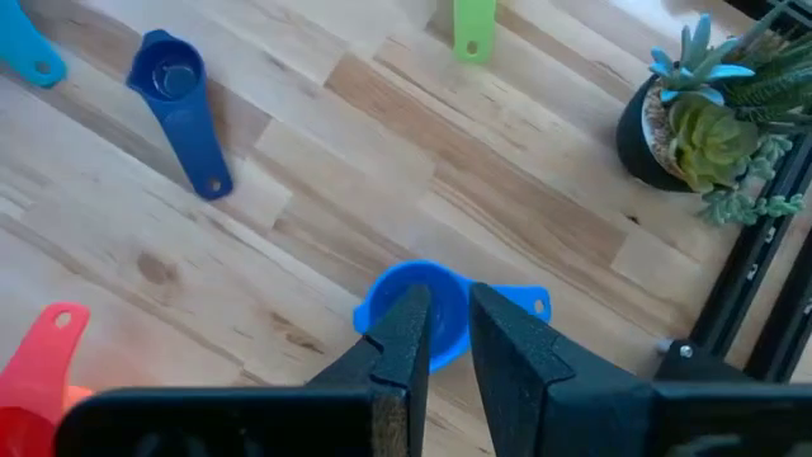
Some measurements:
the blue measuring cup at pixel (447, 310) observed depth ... 30.0cm
